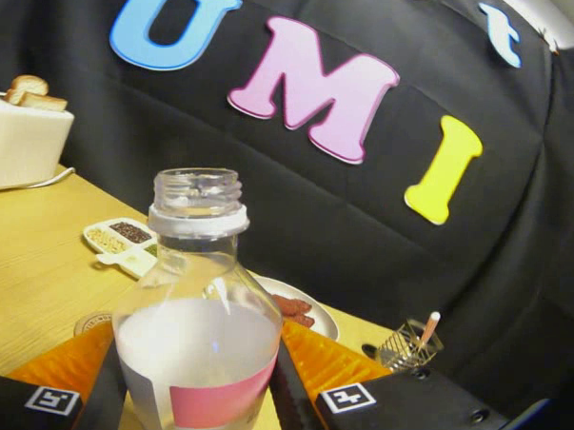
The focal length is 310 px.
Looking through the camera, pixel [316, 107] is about 0.654 meters away.
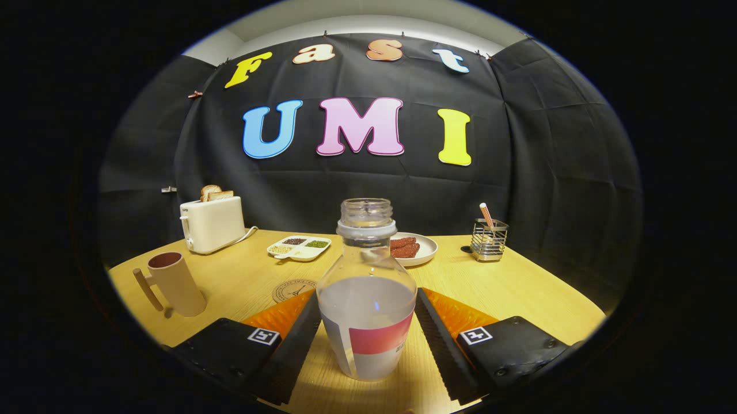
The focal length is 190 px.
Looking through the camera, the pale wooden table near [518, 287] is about 0.244 meters away.
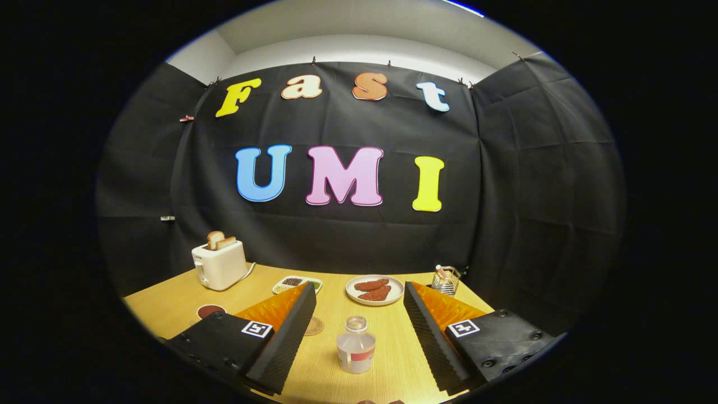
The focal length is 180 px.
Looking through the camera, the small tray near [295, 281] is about 0.569 meters away.
